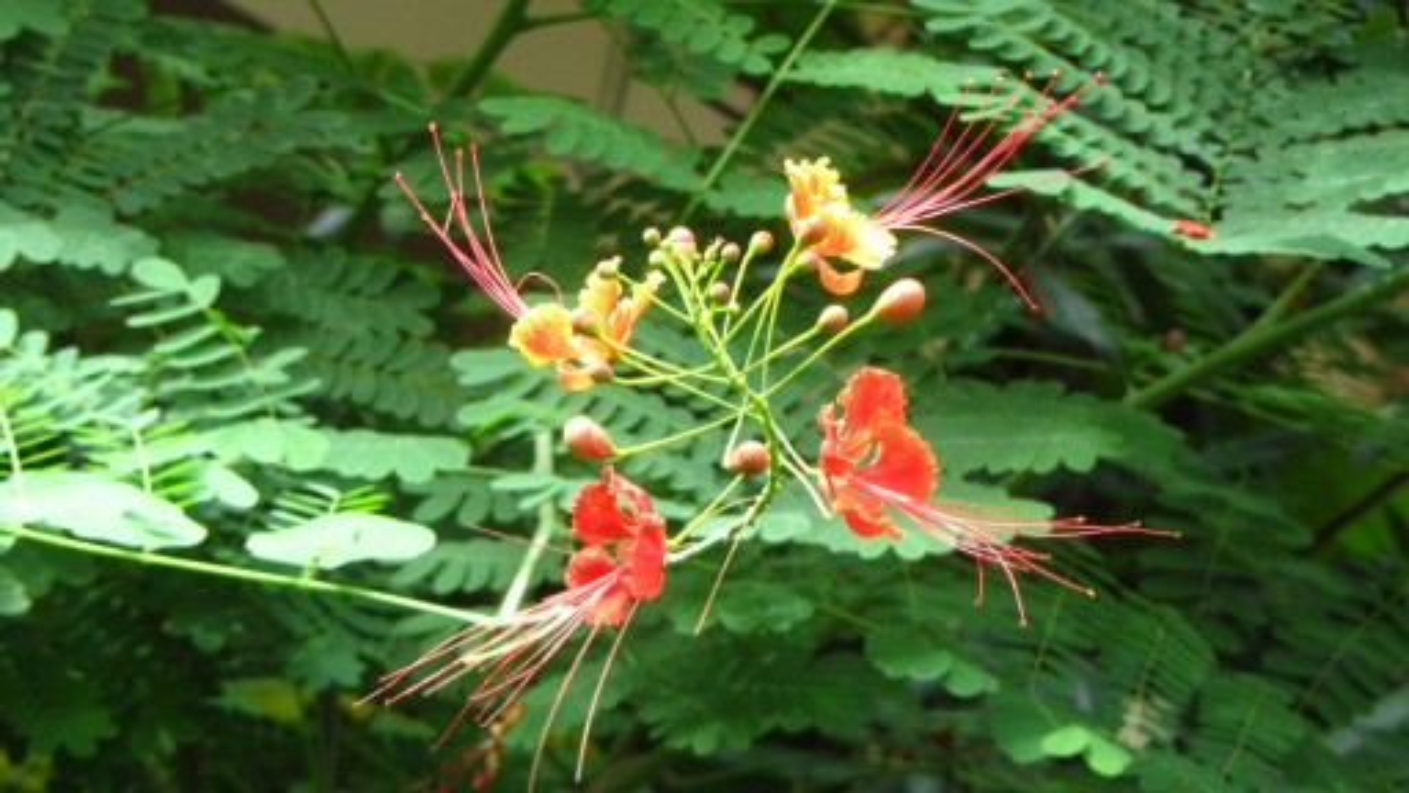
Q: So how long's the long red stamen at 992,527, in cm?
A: 6.3
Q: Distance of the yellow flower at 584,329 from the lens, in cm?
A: 48.6
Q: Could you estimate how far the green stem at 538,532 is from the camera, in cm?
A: 63.5
